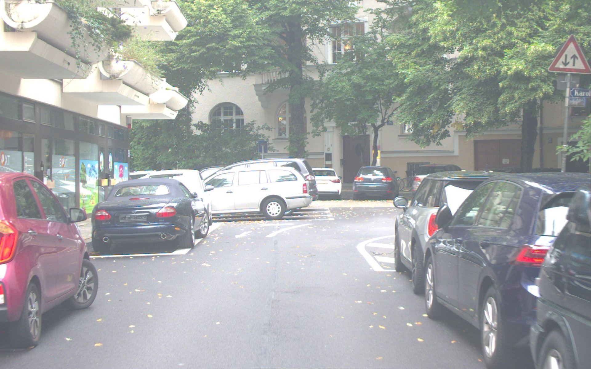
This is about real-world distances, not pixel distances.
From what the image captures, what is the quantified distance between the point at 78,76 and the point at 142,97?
6.54 metres

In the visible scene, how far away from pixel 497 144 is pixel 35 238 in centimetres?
4519

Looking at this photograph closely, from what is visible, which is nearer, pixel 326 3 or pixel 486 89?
pixel 486 89

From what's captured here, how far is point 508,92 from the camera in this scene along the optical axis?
41.3m

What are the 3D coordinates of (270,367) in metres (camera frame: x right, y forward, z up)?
(-0.17, 7.74, -1.36)

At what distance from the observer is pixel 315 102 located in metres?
57.2

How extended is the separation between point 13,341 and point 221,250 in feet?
33.6

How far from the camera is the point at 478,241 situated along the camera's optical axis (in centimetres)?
870

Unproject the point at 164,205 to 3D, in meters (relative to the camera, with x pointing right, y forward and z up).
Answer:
(-2.23, 18.22, -0.42)

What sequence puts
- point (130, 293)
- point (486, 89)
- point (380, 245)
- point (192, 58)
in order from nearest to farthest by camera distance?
1. point (130, 293)
2. point (380, 245)
3. point (486, 89)
4. point (192, 58)

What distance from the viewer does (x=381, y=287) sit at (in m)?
13.2

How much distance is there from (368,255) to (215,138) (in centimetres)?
3488

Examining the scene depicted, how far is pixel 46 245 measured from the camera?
852cm

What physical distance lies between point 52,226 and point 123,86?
15.9m

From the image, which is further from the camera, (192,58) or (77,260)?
(192,58)

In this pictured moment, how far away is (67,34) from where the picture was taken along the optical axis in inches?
700

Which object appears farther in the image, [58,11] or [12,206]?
[58,11]

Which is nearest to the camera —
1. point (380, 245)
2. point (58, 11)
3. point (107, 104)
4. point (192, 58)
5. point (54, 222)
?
point (54, 222)

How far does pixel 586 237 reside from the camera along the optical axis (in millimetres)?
5255

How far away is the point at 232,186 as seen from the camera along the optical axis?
94.1ft

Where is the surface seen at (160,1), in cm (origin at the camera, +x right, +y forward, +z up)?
(-421, 3335, 563)

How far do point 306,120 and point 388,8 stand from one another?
323 inches

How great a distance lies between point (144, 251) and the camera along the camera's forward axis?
18.9 metres
